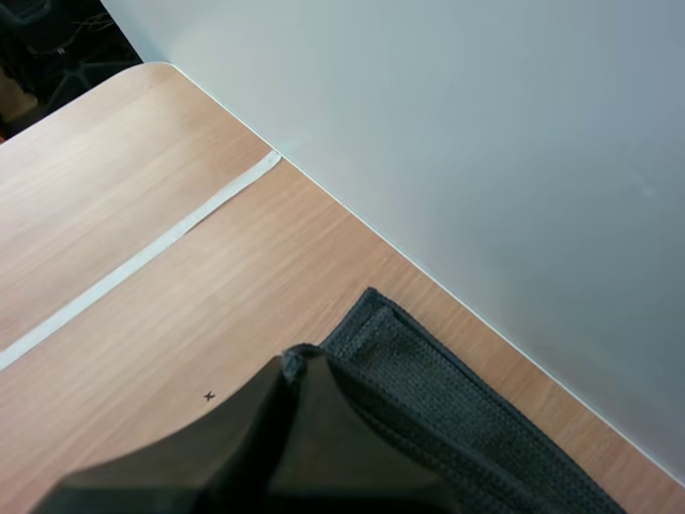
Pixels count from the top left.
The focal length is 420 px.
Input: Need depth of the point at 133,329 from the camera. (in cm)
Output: 22.3 centimeters
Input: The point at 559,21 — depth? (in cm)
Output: 6.7 centimeters
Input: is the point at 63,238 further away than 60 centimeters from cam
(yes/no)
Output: no
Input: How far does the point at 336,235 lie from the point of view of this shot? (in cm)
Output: 22.8 centimeters
